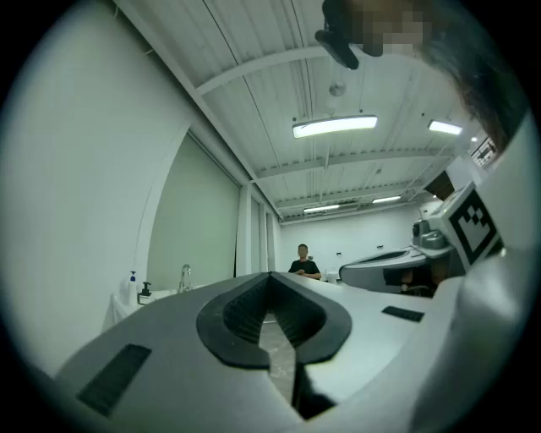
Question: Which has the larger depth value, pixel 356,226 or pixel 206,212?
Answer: pixel 356,226

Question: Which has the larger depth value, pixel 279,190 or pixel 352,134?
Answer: pixel 279,190

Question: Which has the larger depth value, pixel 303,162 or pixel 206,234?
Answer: pixel 303,162

